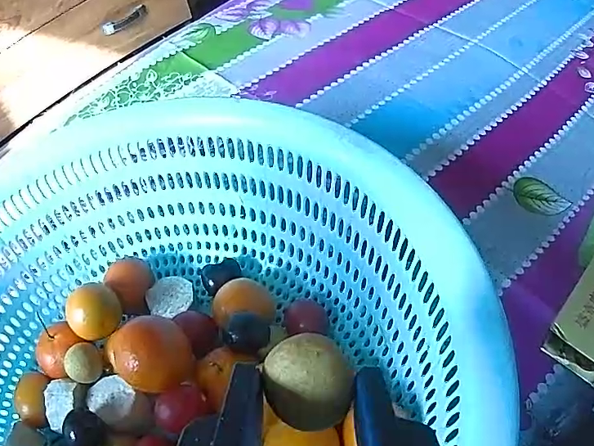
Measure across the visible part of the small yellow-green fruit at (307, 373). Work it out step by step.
True span: about 2.4 cm
Opposite edges: (301, 333), (317, 431)
Span in pixels = sqrt((317 - 301)^2 + (431 - 333)^2) = 99 px
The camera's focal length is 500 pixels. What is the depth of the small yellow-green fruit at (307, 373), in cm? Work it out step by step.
Depth = focal length * true span / span in pixels = 500 * 2.4 / 99 = 12.1 cm
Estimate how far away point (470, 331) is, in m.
0.190
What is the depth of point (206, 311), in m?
0.316
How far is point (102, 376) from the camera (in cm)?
28.1
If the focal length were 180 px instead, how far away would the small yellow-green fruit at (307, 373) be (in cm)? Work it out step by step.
Depth = focal length * true span / span in pixels = 180 * 2.4 / 99 = 4.4 cm
